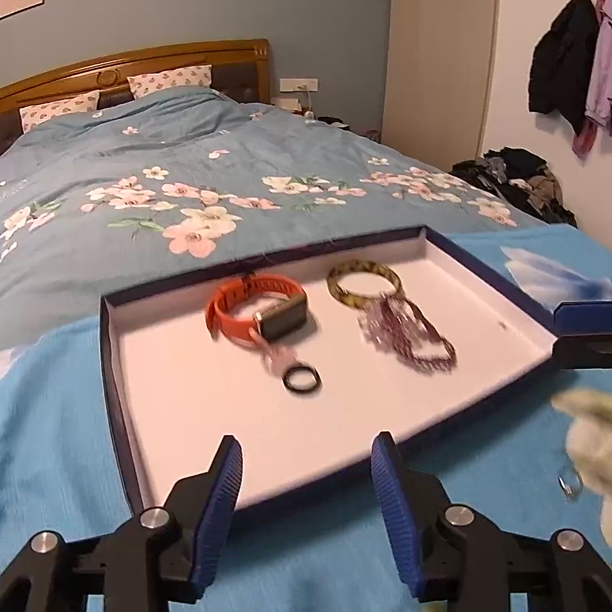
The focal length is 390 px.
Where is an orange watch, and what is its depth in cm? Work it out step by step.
Location: (285, 317)
Opposite edges: (205, 309), (307, 309)
Size in the image = 307 − 205 = 102 px
True size ≈ 7.0 cm
Distance = focal length × true size / size in the image = 390 × 7.0 / 102 = 26.8 cm
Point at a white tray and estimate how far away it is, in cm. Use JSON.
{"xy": [181, 390], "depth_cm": 22.5}
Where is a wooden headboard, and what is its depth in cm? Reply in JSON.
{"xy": [233, 57], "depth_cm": 165.6}
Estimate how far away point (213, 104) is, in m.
1.488
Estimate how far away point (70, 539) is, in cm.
14.5
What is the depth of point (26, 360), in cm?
22.6
